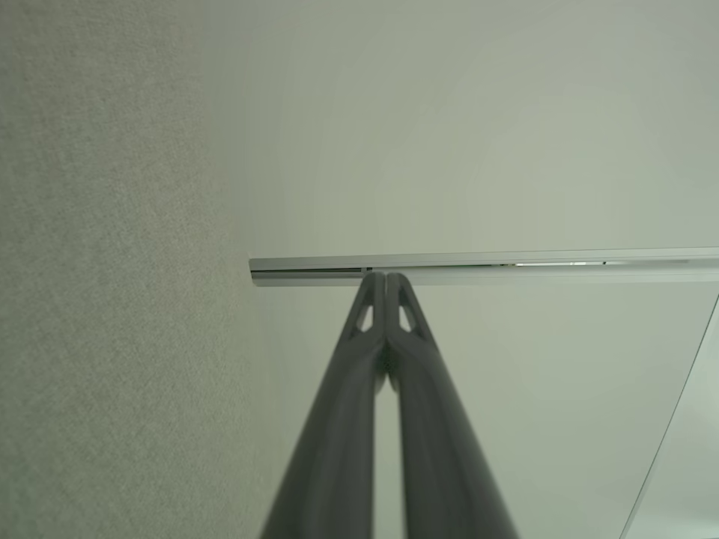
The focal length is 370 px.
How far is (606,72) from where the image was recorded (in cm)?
57.4

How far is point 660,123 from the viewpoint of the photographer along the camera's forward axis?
60.0cm

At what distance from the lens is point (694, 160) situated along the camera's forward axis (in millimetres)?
623

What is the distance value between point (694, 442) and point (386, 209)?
107.7 cm

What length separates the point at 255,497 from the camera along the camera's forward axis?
1.315 feet

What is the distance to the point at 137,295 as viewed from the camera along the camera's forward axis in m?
0.234

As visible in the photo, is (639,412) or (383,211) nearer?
(383,211)

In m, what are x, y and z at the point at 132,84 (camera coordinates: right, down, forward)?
(-0.141, -0.115, 0.232)

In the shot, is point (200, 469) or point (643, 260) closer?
point (200, 469)

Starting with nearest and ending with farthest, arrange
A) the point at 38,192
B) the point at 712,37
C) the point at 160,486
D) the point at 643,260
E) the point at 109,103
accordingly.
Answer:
the point at 38,192, the point at 109,103, the point at 160,486, the point at 712,37, the point at 643,260

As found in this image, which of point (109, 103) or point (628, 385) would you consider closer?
point (109, 103)

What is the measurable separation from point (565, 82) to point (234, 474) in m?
0.736

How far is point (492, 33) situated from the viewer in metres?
0.563

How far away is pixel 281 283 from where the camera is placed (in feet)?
2.569

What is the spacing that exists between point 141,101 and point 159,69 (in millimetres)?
40

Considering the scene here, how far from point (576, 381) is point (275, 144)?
86.0 cm

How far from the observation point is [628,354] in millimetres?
811

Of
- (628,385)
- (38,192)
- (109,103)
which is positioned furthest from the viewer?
(628,385)

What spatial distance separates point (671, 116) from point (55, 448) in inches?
35.40

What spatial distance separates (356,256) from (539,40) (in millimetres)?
500

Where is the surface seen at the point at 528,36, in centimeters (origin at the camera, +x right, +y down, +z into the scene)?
(27.7, -38.6, 56.0)

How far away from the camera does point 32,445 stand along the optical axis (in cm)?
16.5

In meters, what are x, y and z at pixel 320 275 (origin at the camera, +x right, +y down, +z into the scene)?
(-0.079, 0.011, 0.770)
